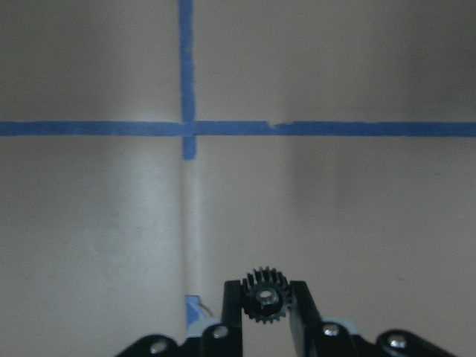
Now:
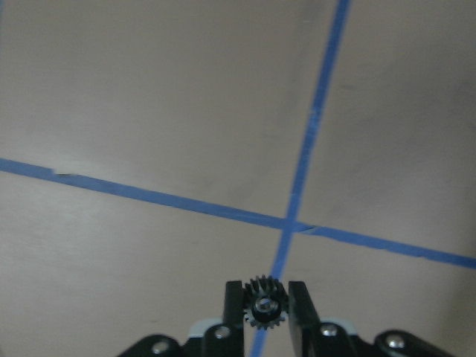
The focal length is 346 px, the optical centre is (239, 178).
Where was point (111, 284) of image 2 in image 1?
[346, 241]
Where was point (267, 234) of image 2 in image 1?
out of view
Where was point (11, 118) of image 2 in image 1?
[218, 73]
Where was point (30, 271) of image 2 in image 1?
[256, 242]
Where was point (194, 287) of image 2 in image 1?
[440, 228]
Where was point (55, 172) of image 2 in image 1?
[271, 123]
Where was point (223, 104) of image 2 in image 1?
[448, 3]
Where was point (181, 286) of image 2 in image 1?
[426, 230]
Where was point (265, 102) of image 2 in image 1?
out of view
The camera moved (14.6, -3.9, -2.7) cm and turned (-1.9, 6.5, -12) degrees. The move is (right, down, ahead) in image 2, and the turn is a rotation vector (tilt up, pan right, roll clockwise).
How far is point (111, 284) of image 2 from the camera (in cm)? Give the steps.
Match in image 1: (346, 241)
Lens distortion: small
With the camera's turn undone = (346, 241) rotated by (1.9, -6.5, 12) degrees = (290, 244)
Parallax in x = 290 - 111 = 179 px
Pixels from centre = 290 - 239 = 51 px
Depth = (focal length * move right - pixels from centre * move ahead) / parallax = (346 * 14.6 - 51 * (-2.7)) / 179 = (5051.6 - (-137.7)) / 179 = 5189.3 / 179 = 29.0 cm
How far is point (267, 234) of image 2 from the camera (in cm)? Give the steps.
Match in image 1: out of view, so can't triangulate
Depth by eye ≈ 29.0 cm
